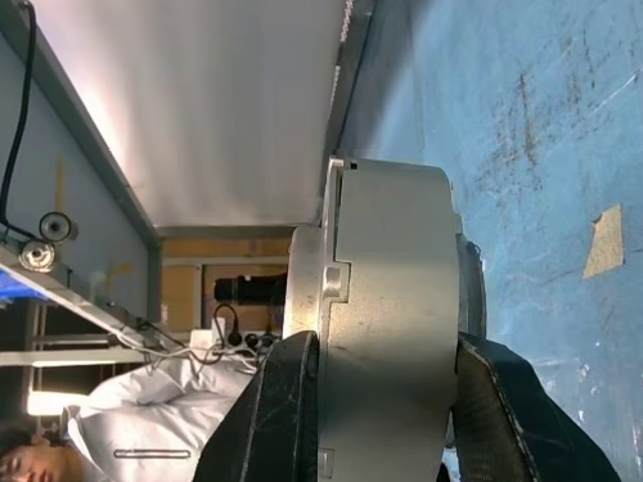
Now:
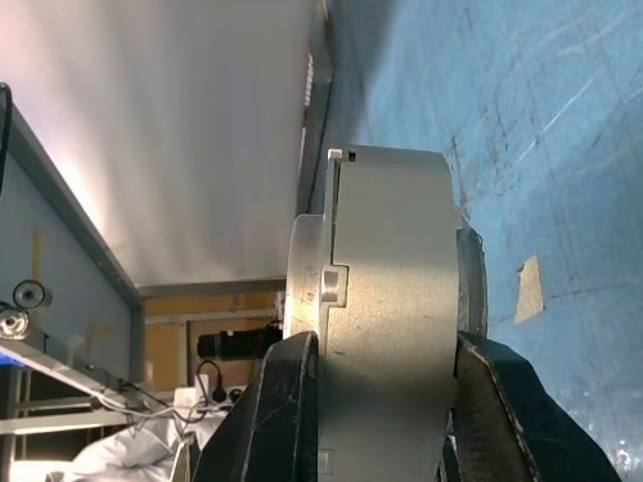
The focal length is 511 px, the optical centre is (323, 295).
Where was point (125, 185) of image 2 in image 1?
[148, 120]
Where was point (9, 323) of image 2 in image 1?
[35, 255]
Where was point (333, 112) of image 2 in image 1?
[372, 50]
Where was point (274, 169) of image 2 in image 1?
[303, 110]
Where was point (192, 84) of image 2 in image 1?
[223, 12]
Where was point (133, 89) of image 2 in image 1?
[161, 15]
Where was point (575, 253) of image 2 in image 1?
out of view
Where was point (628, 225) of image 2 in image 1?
out of view
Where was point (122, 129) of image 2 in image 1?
[148, 59]
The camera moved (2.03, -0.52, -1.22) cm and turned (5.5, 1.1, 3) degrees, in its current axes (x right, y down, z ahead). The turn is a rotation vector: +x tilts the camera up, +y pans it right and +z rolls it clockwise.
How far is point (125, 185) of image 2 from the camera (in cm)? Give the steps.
Match in image 1: (148, 120)
Lens distortion: small
With the camera's turn undone = (148, 120) rotated by (-5.5, -1.1, -3) degrees = (134, 182)
Disparity in x = 134 - 125 = 9 px, too small to triangulate
Estimated depth: about 89.2 cm
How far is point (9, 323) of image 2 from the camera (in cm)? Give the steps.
Match in image 1: (35, 255)
Lens distortion: small
With the camera's turn undone = (35, 255) rotated by (-5.5, -1.1, -3) degrees = (22, 319)
Disparity in x = 22 - 9 = 13 px
Pixels from centre = 22 - 323 = -301 px
Depth = (focal length * move right - pixels from centre * move ahead) / disparity = (511 * 2.03 - (-301) * (-1.22)) / 13 = (1037.33 - 367.22) / 13 = 670.11 / 13 = 51.5 cm
